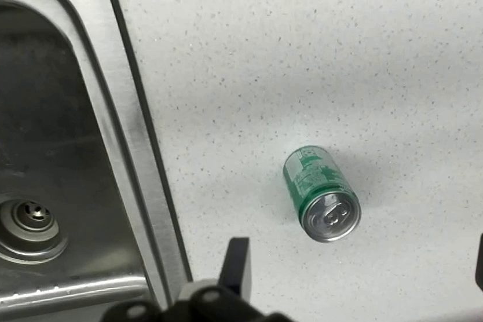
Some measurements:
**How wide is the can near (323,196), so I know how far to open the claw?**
About 5.2 cm, judging by the image.

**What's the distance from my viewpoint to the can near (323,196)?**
It's roughly 36.3 cm from the lens.

